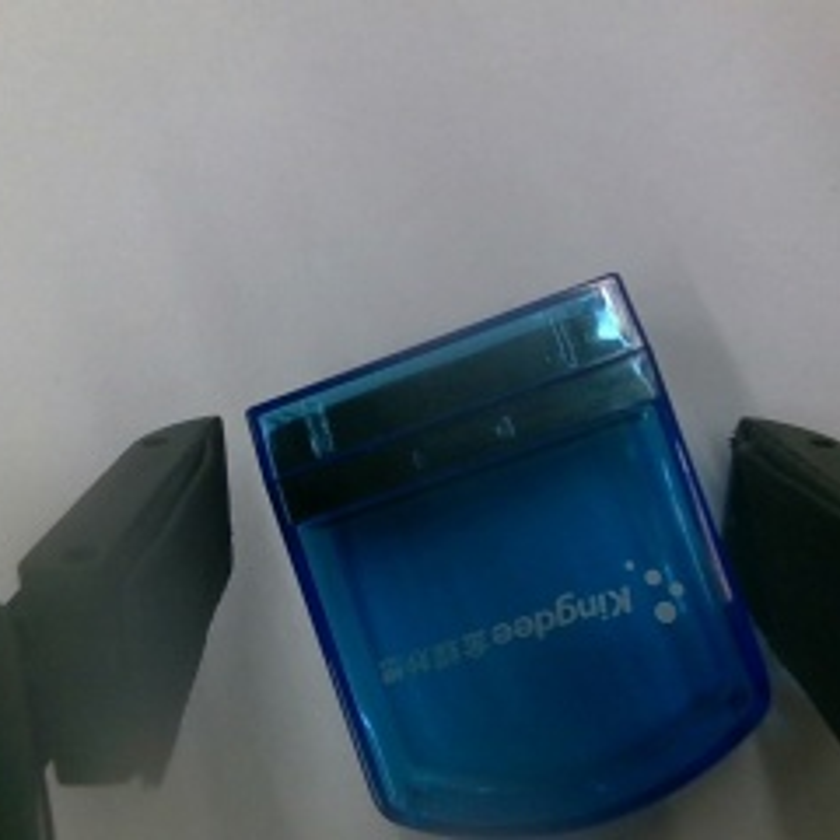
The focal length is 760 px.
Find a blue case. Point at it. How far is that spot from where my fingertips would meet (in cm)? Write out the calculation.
Where the fingertips would meet: at (468, 463), depth ≈ 11.2 cm
Blue case: at (537, 635), depth ≈ 8.8 cm
Forward = object depth - fingertip depth = 8.8 - 11.2 = -2.4 cm
Right of the fingertips ≈ 0.6 cm
Down from the fingertips ≈ 1.9 cm
Distance = sqrt(forward^2 + right^2 + down^2) = sqrt((-2.4)^2 + 0.6^2 + 1.9^2) = 3.1 cm
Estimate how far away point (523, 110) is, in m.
0.116
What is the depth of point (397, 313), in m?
0.117
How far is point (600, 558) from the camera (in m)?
0.088
